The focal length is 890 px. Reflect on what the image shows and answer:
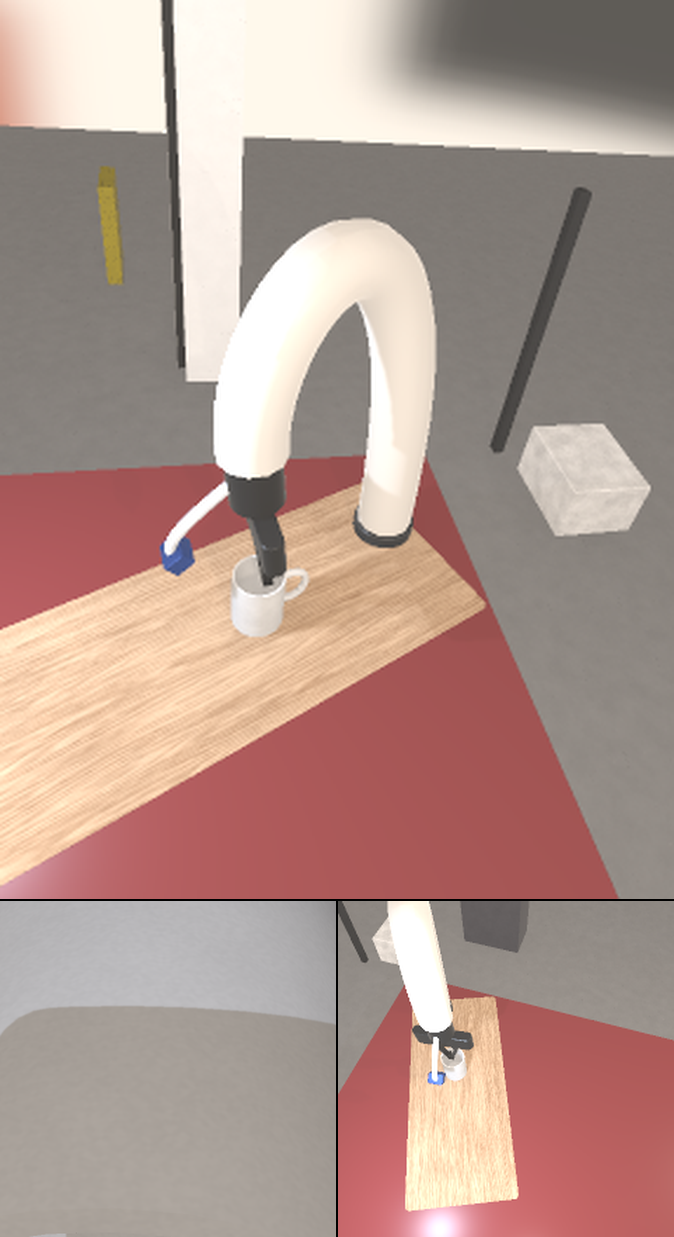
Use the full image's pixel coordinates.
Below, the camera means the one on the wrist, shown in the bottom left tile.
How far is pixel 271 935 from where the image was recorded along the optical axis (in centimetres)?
10.5

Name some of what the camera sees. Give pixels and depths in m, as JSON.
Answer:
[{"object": "mug", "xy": [128, 1104], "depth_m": 0.078}]

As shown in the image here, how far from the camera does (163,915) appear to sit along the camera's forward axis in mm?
102

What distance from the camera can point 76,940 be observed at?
99 mm

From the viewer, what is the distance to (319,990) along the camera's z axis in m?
0.103

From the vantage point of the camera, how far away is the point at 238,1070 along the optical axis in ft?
0.277
